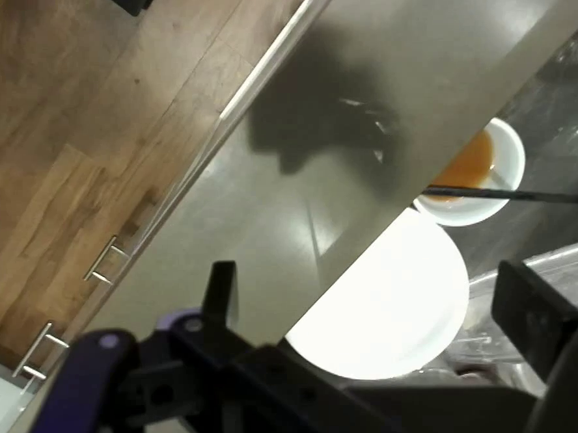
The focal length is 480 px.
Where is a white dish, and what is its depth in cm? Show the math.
Location: (382, 323)
Endpoints: (334, 373), (455, 246)
Apparent size = √((455 − 334)² + (373 − 246)²) = 175 px
True size ≈ 15.0 cm
Distance = focal length × true size / apparent size = 480 × 15.0 / 175 = 41.1 cm
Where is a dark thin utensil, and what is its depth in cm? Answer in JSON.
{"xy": [457, 190], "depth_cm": 35.9}
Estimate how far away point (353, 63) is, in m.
0.215
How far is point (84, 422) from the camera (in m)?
0.083
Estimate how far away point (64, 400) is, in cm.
8.8
